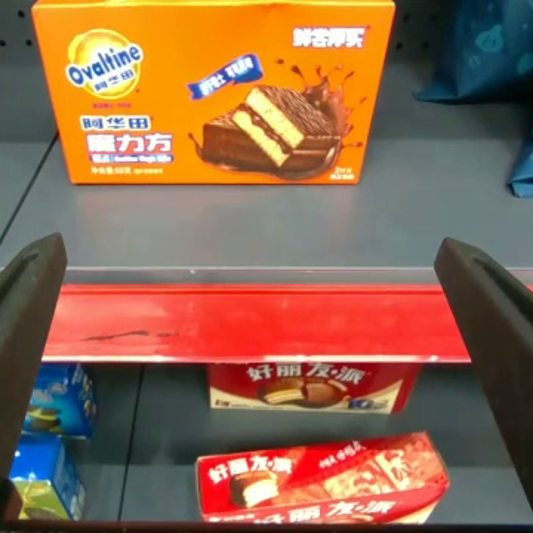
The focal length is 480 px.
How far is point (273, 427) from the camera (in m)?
0.632
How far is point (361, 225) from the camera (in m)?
0.270
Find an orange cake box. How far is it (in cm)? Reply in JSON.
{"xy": [215, 89], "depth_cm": 27.2}
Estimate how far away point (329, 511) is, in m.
0.447
